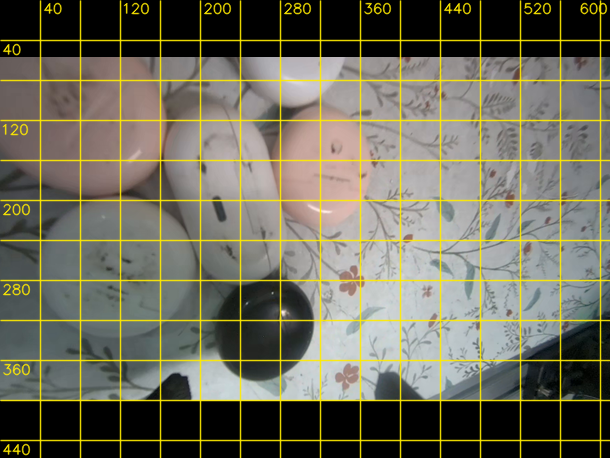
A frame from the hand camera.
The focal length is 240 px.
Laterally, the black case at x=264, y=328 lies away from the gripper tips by 0.7 centimetres to the left.
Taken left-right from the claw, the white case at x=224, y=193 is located 2.0 centimetres to the left.
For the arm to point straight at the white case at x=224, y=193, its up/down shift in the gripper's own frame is 6.7 centimetres up.
